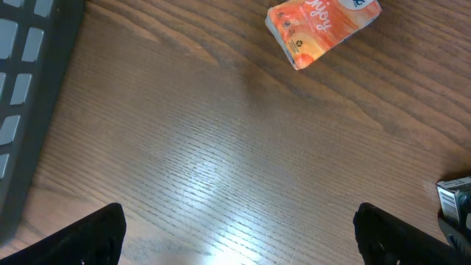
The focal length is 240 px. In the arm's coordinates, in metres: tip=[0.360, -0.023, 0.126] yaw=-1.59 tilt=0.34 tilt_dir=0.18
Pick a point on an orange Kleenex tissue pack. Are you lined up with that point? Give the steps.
Orange Kleenex tissue pack: at (311, 25)
Spot straight below the gripper: (246, 150)
Error right in the picture ≈ 0.049 m
Error up in the picture ≈ 0.104 m
Picture right, in the arm's axes = (cos(yaw), sin(yaw)) = (cos(-1.59), sin(-1.59)) = (-0.019, -1.000)
Picture up, in the arm's axes = (-sin(yaw), cos(yaw)) = (1.000, -0.019)
Move = error right × picture right + error up × picture up = 0.049 × (-0.019, -1.000) + 0.104 × (1.000, -0.019) = (0.103, -0.051) m
Goal = tip + move = (0.360, -0.023) + (0.103, -0.051) = (0.463, -0.074) m
Length of the move = √(0.103² + (-0.051)²) = 0.115 m
Lined up (within 0.02 m)? 0.115 ≥ 0.02, so no
